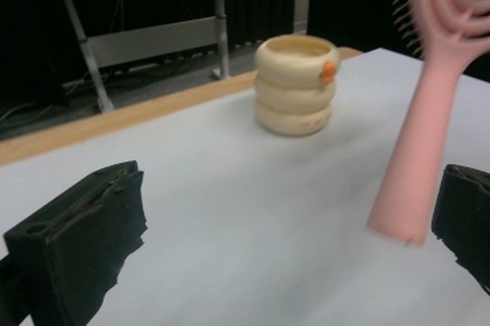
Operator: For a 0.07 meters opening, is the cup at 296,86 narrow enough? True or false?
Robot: False
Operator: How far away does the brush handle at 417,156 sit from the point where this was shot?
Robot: 0.161 meters
